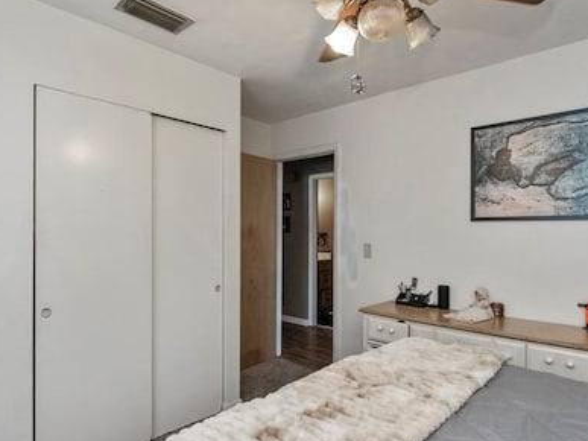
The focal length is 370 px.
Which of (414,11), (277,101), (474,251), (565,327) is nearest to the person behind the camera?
(414,11)

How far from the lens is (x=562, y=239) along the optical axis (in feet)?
7.83

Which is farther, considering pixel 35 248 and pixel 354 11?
pixel 35 248

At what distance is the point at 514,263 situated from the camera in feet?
8.42

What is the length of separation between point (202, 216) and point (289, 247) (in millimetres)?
2876

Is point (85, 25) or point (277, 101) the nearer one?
point (85, 25)

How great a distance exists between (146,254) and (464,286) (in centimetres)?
224

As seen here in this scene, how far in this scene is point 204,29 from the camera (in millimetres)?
2184

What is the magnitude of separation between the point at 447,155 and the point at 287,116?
1.65 metres

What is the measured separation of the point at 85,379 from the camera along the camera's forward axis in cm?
200

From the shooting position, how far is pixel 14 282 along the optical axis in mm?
1775

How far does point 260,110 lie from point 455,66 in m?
1.73

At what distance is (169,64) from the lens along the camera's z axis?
2.45 metres

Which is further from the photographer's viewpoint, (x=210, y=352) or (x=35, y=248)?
(x=210, y=352)

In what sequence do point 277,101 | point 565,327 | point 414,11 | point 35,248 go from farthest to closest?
point 277,101, point 565,327, point 35,248, point 414,11

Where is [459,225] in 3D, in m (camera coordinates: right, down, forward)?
(1.22, 0.05, 2.82)

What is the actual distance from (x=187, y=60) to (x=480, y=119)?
2091 mm

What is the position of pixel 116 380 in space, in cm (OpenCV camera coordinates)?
(-104, 94, 212)

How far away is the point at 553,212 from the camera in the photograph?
2412mm

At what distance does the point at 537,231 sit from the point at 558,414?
5.06 ft

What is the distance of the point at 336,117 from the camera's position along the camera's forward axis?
357 centimetres

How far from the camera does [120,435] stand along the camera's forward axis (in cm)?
213

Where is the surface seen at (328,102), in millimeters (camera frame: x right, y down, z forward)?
(310, -1059, 3455)
